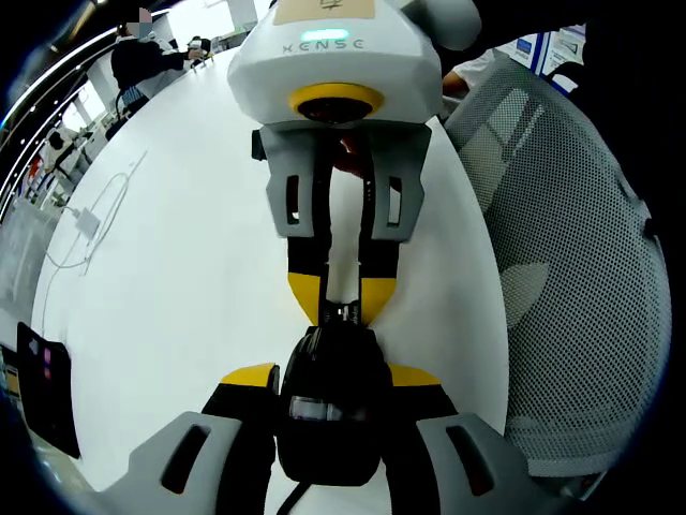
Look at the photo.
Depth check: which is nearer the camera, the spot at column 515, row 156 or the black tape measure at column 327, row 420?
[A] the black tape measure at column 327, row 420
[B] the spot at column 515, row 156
[A]

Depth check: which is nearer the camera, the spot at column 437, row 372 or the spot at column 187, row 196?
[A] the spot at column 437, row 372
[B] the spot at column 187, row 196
[A]

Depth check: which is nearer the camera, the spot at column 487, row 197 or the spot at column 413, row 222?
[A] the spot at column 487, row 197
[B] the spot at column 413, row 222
[B]

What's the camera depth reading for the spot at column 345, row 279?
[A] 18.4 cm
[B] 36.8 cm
[A]

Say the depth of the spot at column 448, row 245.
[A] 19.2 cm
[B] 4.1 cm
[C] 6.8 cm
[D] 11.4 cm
[A]

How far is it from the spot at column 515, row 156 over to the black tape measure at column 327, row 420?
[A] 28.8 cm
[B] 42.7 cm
[A]

